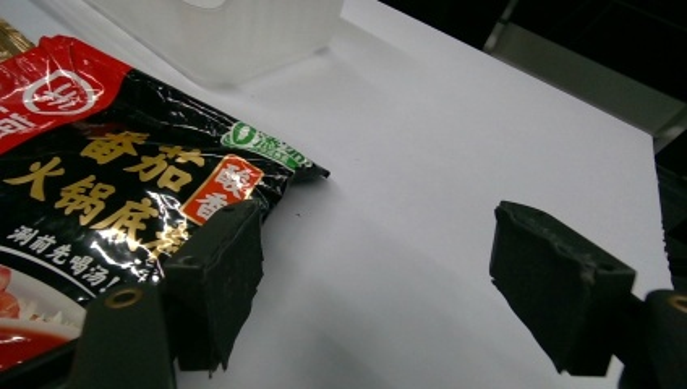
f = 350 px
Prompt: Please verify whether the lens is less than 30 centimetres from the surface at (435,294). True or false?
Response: true

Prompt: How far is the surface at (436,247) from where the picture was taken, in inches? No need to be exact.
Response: 7 inches

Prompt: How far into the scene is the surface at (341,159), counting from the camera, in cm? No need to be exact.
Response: 21 centimetres

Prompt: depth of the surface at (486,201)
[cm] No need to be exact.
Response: 21 centimetres

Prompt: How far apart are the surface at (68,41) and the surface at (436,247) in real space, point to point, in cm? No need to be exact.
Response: 21 centimetres

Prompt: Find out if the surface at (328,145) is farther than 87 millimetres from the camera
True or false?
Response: true

